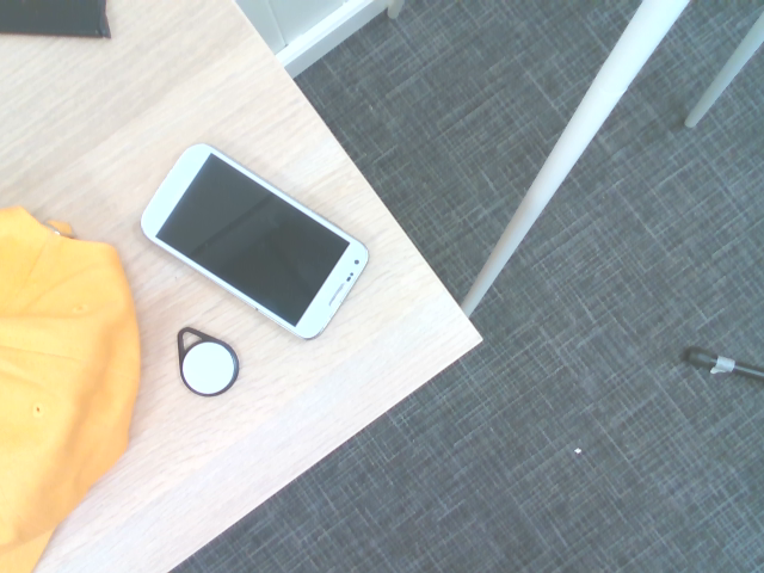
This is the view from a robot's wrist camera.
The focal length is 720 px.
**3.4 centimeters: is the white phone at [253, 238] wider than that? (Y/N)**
Y

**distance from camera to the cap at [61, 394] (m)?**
0.401 meters

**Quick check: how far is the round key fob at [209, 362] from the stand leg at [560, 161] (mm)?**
306 millimeters

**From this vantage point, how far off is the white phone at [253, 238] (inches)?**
18.4 inches

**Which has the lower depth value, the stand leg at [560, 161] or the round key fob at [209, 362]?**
The round key fob

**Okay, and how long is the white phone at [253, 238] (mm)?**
139 millimeters

